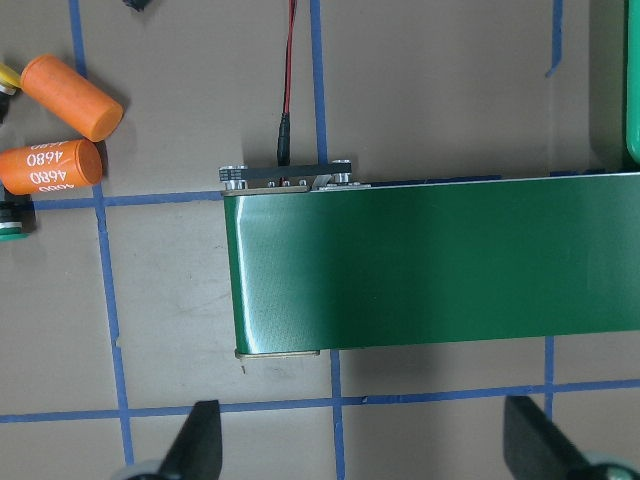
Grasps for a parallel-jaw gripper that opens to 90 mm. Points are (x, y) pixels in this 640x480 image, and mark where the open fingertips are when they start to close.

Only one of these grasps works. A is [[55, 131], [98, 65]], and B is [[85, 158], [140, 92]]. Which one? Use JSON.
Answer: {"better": "A", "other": "blocked"}

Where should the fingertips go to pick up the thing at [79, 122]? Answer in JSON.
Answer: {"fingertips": [[61, 127], [98, 73]]}

